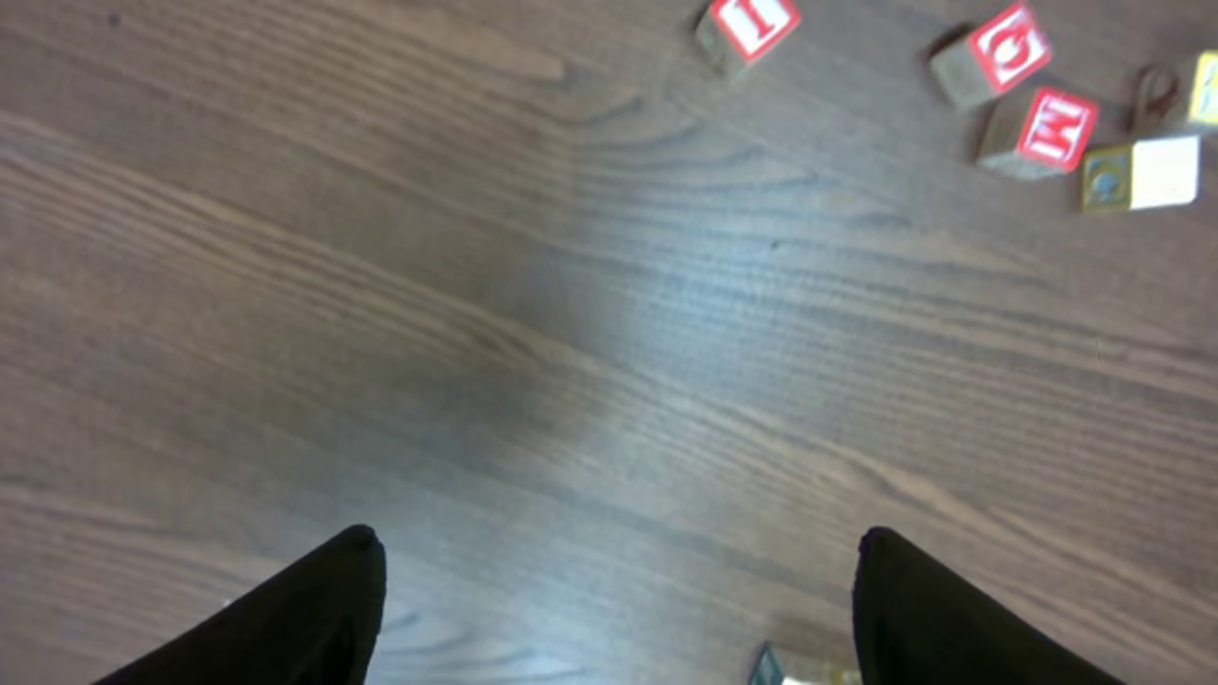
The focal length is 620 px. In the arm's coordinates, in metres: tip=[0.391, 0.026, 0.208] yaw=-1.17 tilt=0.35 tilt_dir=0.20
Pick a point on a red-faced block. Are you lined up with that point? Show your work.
Red-faced block: at (1041, 124)
Where the gripper would land: (578, 364)
Error right in the picture ≈ 0.207 m
Error up in the picture ≈ 0.113 m
Picture right, in the arm's axes = (cos(yaw), sin(yaw)) = (cos(-1.17), sin(-1.17)) = (0.390, -0.921)
Picture up, in the arm's axes = (-sin(yaw), cos(yaw)) = (0.921, 0.390)
Move = error right * picture right + error up * picture up = 0.207 * (0.390, -0.921) + 0.113 * (0.921, 0.390) = (0.185, -0.147) m
New position = tip + move = (0.391, 0.026) + (0.185, -0.147) = (0.576, -0.121) m
Distance to move = sqrt(0.185^2 + (-0.147)^2) = 0.236 m
Lined up (within 0.02 m)? 0.236 >= 0.02, so no
